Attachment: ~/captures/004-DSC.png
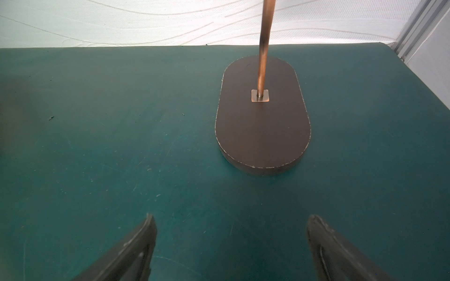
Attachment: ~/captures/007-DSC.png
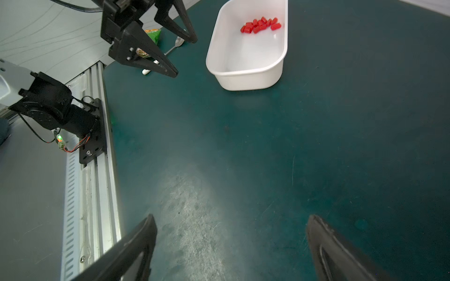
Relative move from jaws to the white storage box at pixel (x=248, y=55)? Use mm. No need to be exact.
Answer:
49 to the right, 82 up, 399 forward
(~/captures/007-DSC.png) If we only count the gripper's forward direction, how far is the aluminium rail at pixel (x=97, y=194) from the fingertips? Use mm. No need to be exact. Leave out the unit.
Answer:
198
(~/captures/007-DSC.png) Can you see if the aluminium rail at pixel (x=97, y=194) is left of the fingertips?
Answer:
yep
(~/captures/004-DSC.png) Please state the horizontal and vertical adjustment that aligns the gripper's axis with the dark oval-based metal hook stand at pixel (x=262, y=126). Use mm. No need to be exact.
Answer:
44 to the right, 7 up
